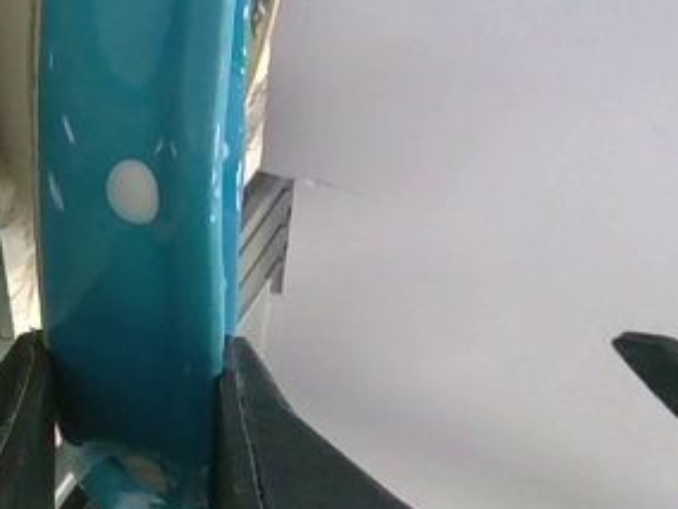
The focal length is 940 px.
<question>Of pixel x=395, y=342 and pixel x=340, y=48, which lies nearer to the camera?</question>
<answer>Pixel x=340, y=48.</answer>
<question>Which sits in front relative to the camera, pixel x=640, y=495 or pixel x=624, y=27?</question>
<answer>Pixel x=624, y=27.</answer>
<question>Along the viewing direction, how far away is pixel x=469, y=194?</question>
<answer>About 56.4 cm.</answer>
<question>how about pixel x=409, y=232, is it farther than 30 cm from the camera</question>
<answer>Yes.</answer>
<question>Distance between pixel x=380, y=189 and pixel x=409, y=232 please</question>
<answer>About 3.4 cm.</answer>
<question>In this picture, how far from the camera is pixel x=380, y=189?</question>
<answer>About 57.9 cm.</answer>
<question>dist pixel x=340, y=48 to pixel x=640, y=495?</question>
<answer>About 36.6 cm.</answer>
